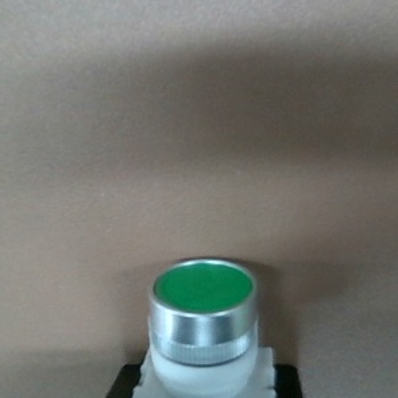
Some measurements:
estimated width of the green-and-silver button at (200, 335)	26 millimeters
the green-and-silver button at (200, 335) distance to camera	120 millimeters
